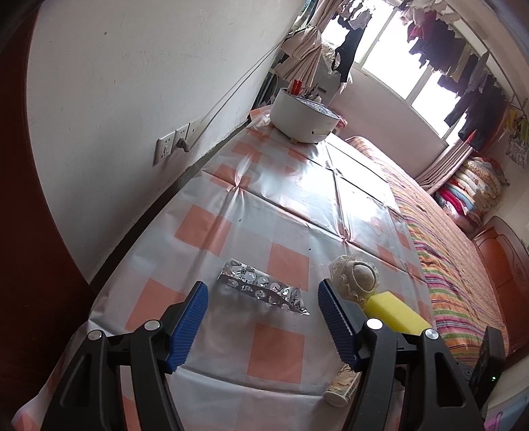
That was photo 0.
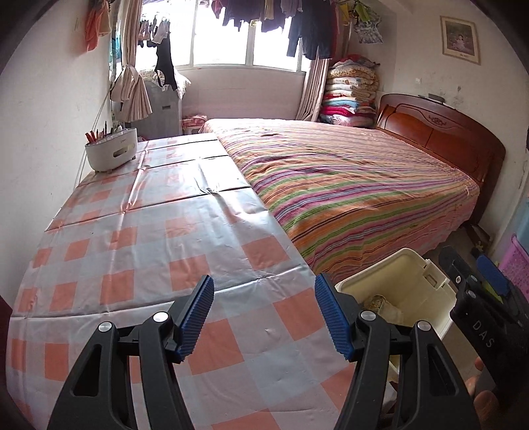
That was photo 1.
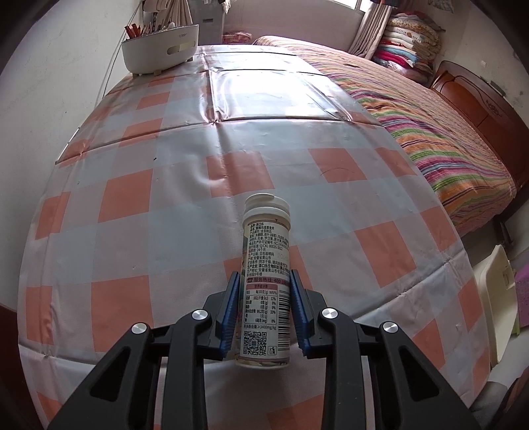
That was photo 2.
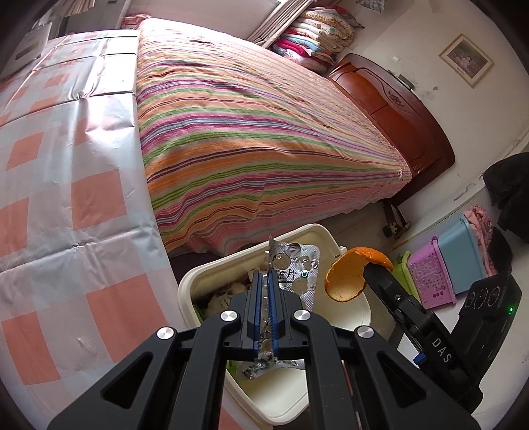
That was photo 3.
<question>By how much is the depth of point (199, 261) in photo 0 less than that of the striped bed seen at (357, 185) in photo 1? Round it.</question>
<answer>30 cm</answer>
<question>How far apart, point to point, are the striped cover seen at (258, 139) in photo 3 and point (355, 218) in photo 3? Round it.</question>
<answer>about 121 cm</answer>
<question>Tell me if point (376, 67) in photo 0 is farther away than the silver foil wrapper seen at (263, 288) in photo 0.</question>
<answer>yes</answer>
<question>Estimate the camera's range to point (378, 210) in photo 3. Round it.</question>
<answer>about 166 cm</answer>
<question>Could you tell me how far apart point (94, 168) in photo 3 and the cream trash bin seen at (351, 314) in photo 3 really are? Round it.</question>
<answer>about 37 cm</answer>
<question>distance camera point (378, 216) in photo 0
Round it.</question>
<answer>about 48 cm</answer>
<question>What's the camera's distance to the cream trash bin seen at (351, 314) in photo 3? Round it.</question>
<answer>about 26 cm</answer>
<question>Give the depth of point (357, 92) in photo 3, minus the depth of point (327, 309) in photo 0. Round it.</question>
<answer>158 cm</answer>
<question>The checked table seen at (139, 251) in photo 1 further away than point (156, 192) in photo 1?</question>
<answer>no</answer>
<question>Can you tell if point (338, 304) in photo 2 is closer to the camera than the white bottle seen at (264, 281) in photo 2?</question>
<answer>no</answer>
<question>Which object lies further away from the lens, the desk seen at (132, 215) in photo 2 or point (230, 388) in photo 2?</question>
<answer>the desk seen at (132, 215) in photo 2</answer>
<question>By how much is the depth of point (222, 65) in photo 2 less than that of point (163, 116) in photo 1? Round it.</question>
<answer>129 cm</answer>
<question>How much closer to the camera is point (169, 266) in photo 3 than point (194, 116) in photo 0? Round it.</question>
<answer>48 cm</answer>
